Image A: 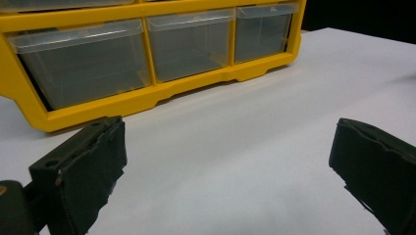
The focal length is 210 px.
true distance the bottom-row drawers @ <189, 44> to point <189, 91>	6.8 cm
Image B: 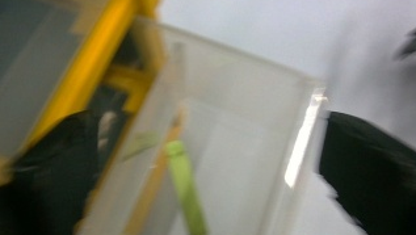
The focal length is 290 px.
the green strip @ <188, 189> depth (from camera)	18.6 cm
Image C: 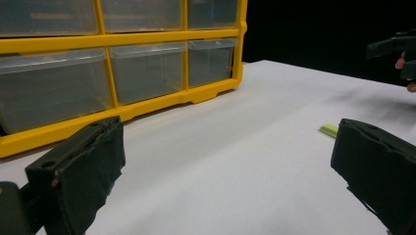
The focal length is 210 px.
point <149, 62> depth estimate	30.5 cm
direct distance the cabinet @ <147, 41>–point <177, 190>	19.9 cm
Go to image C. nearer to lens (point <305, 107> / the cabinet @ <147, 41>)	the cabinet @ <147, 41>
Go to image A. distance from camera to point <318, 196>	16.7 cm
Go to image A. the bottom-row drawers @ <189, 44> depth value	27.6 cm
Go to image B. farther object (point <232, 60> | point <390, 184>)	point <232, 60>
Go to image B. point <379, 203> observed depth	7.2 cm
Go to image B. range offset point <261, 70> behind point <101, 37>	2.2 cm
